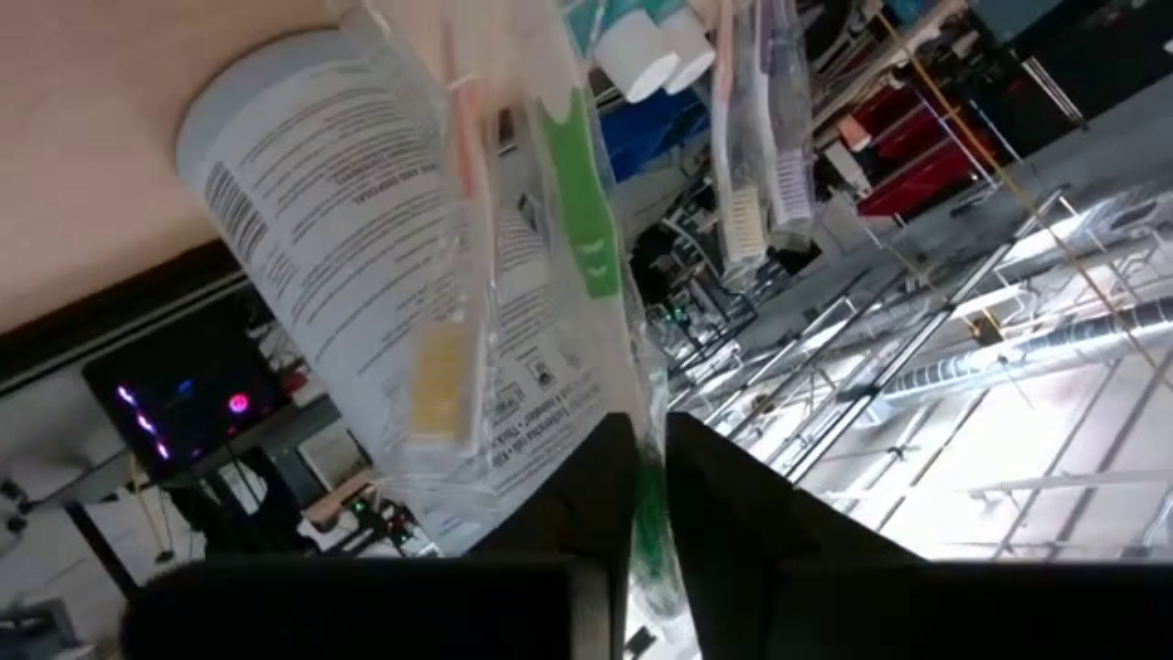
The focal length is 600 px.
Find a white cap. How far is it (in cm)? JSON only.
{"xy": [636, 57], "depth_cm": 19.3}
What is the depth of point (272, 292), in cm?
21.7
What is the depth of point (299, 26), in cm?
21.2
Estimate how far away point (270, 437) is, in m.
2.158
